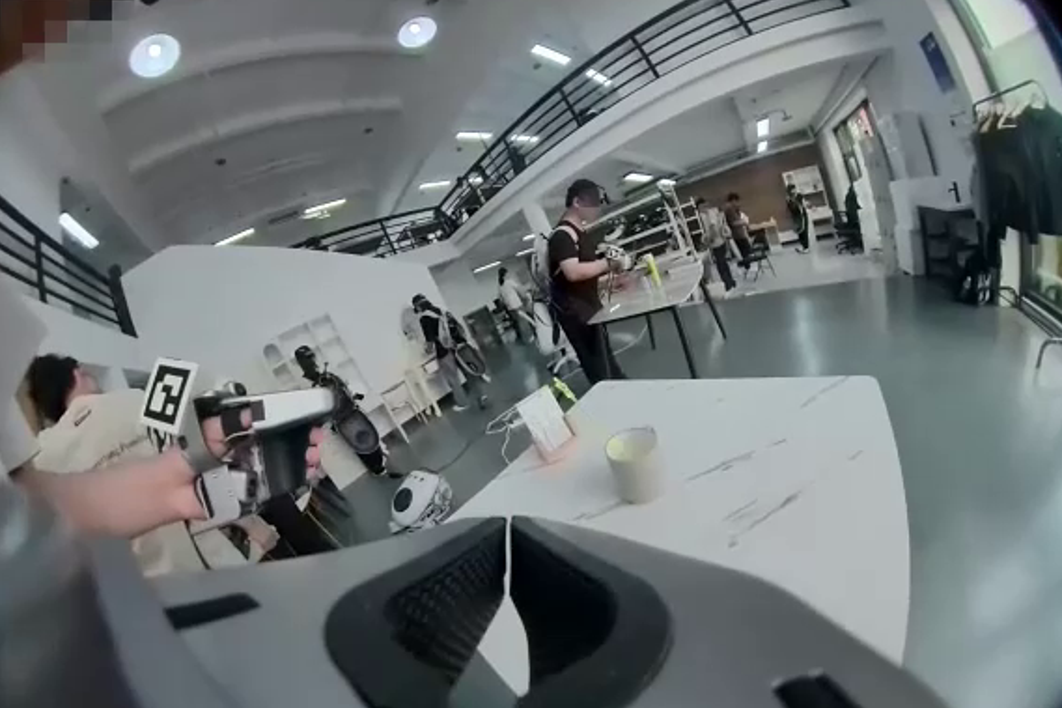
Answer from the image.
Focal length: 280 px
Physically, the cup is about 12 cm in length.
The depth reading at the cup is 38 cm.
